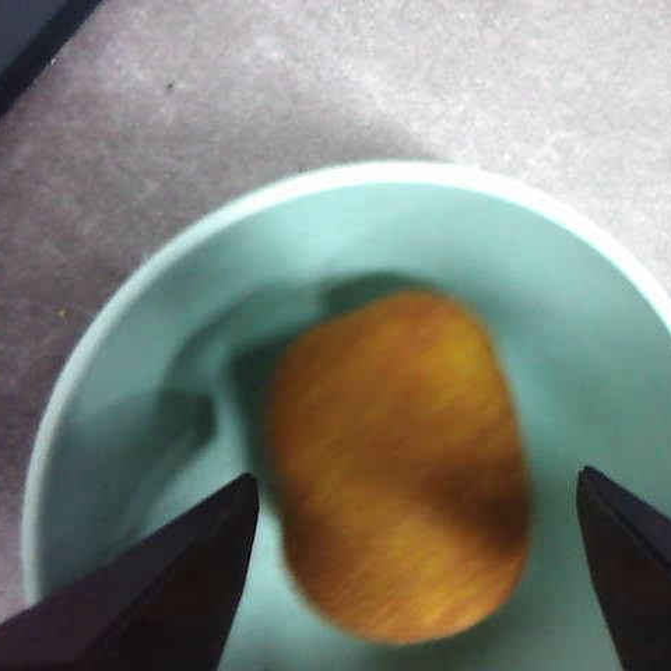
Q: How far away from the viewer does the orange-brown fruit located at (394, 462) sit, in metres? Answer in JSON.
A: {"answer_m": 0.118}
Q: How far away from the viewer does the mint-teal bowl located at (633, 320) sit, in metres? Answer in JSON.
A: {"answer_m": 0.122}
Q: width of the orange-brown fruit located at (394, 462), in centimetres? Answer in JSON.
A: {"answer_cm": 5.0}
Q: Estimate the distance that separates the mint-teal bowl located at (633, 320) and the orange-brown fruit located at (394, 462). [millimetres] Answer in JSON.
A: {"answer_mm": 53}
